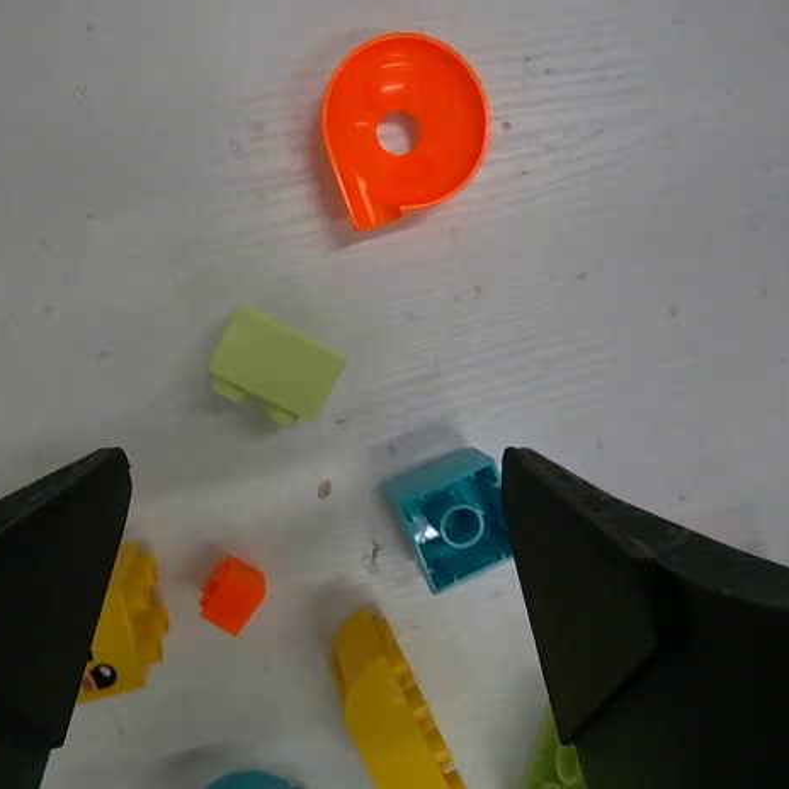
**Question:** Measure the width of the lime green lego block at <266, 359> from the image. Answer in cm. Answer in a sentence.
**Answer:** The real width of the lime green lego block at <266, 359> is roughly 1.9 centimetres.

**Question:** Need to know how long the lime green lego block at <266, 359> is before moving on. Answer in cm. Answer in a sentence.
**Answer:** The object referred to as the lime green lego block at <266, 359> is roughly 3.1 centimetres long.

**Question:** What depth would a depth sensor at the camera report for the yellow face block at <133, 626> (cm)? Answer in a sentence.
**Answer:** Looking through the camera, the yellow face block at <133, 626> is about 18.1 centimetres away.

